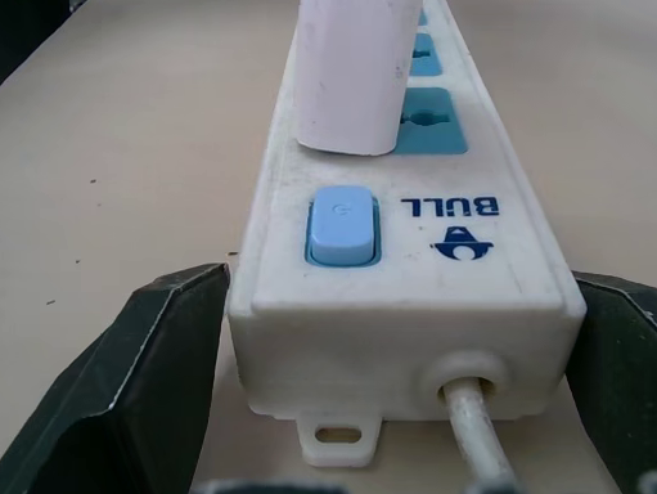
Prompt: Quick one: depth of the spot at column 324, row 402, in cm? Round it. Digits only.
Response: 9

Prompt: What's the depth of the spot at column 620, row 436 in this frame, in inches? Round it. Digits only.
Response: 3

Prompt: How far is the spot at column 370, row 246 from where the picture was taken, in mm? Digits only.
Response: 80

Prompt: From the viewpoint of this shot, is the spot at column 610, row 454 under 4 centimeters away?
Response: no

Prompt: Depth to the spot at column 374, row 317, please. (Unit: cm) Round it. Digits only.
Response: 7

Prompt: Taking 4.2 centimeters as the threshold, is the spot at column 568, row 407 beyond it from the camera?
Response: yes

